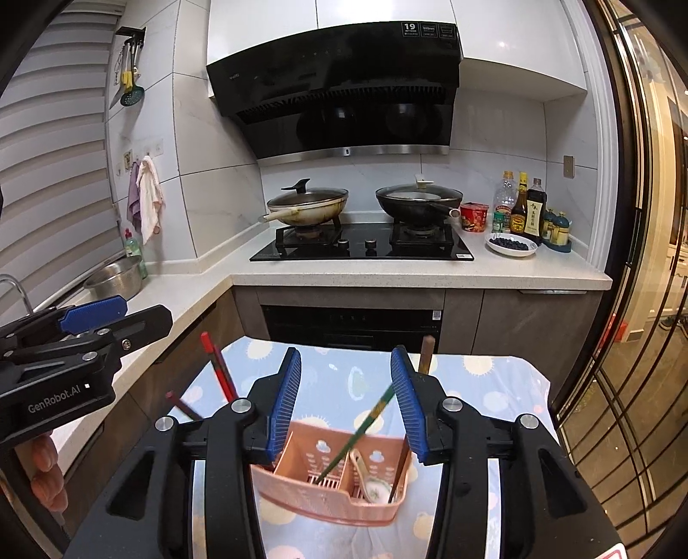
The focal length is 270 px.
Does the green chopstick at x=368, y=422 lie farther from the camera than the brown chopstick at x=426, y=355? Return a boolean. true
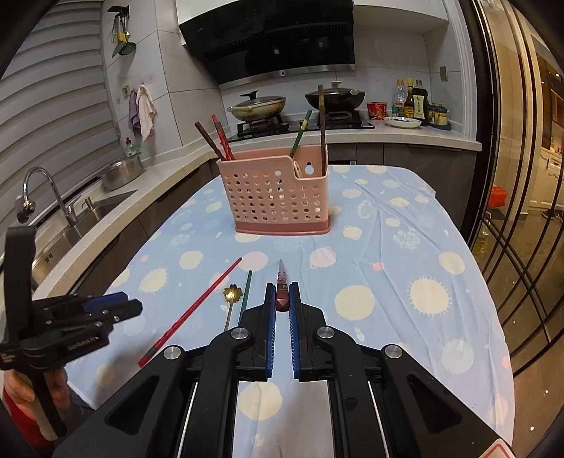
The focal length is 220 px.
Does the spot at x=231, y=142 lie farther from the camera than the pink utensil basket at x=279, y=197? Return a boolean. true
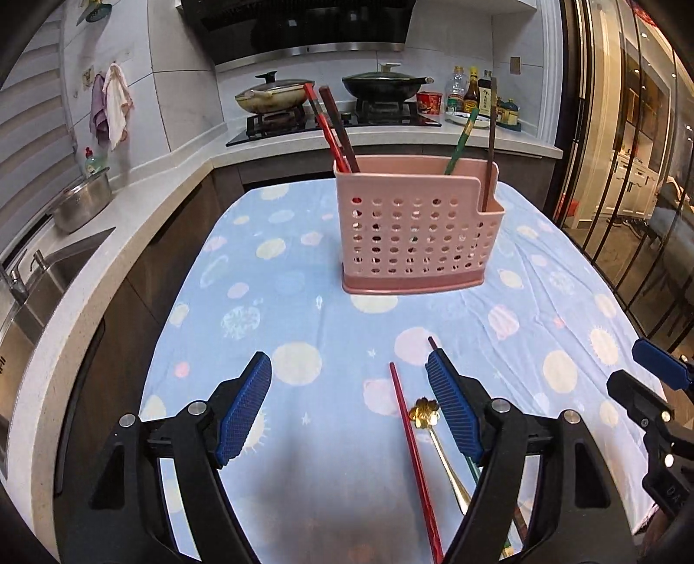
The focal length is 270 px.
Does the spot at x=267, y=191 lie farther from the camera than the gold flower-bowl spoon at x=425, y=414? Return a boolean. true
